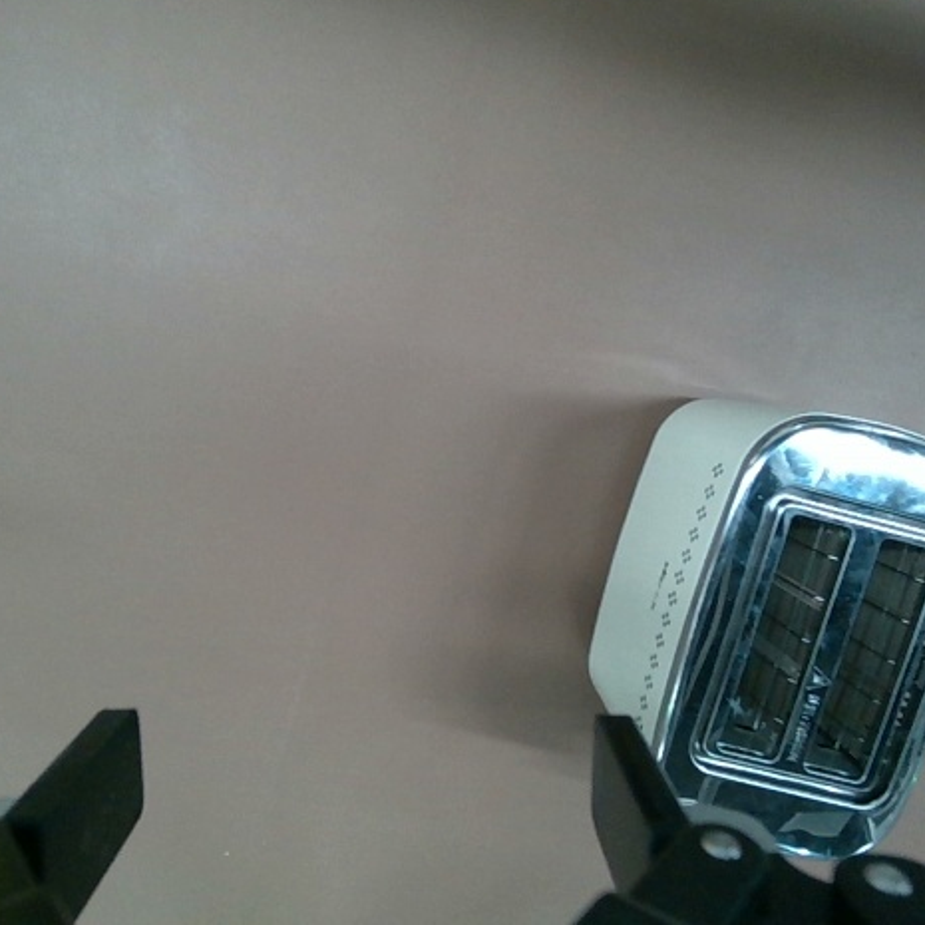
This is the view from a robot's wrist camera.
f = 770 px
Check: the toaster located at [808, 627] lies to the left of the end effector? no
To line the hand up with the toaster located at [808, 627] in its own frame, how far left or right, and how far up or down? right 22.6 centimetres, then down 6.8 centimetres
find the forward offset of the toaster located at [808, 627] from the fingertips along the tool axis 25.2 centimetres
